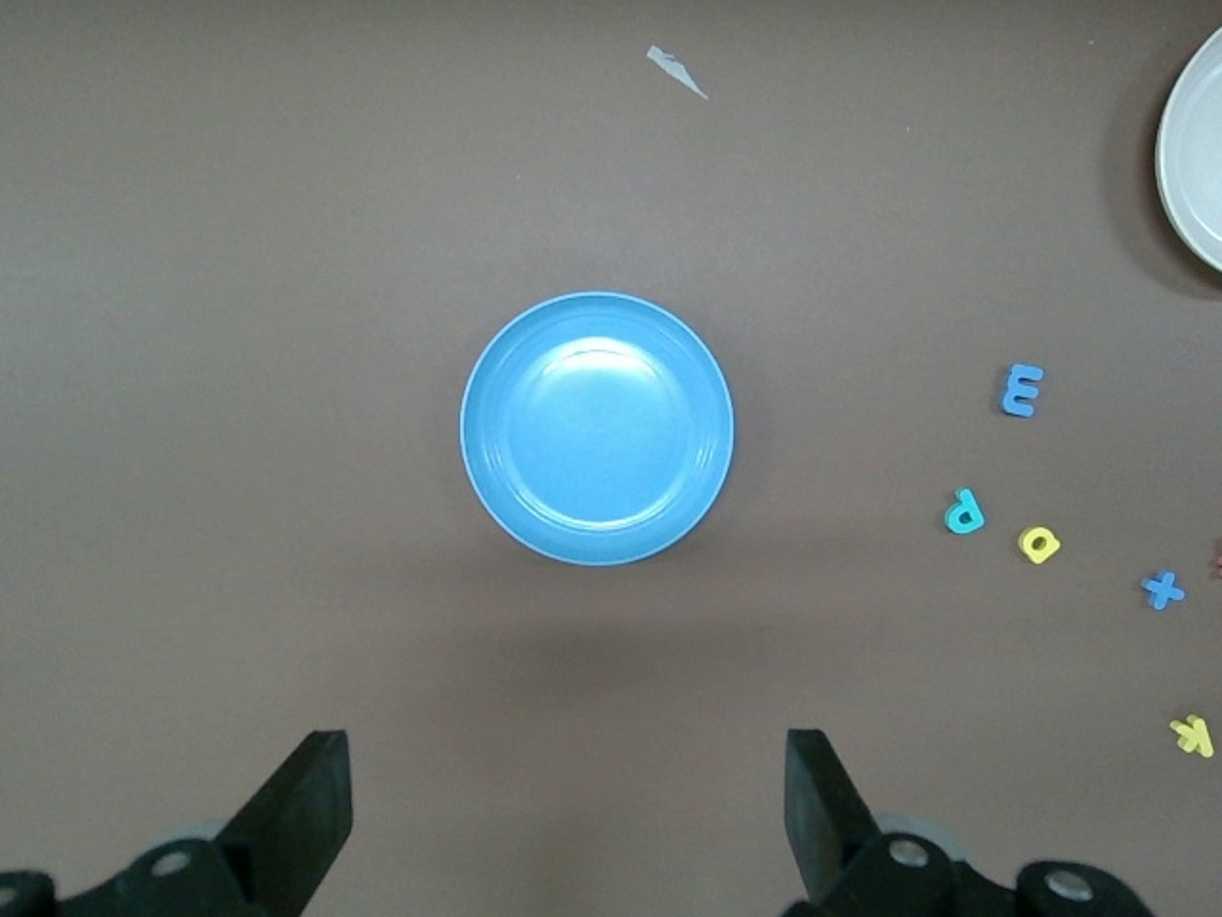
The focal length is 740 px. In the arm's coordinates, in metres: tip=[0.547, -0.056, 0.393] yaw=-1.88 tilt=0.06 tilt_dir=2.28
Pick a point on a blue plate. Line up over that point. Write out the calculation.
Blue plate: pixel (596, 425)
Going straight down, the gripper lands at: (619, 477)
Gap right in the picture ≈ -0.017 m
Gap up in the picture ≈ 0.040 m
Picture right, in the arm's axes = (cos(yaw), sin(yaw)) = (cos(-1.88), sin(-1.88)) = (-0.304, -0.953)
Picture up, in the arm's axes = (-sin(yaw), cos(yaw)) = (0.953, -0.304)
Move = gap right * picture right + gap up * picture up = -0.017 * (-0.304, -0.953) + 0.040 * (0.953, -0.304) = (0.043, 0.004) m
Goal = tip + move = (0.547, -0.056) + (0.043, 0.004) = (0.590, -0.052) m
Distance to move = sqrt(0.043^2 + 0.004^2) = 0.043 m
Already lined up (within 0.02 m)? 0.043 >= 0.02, so no
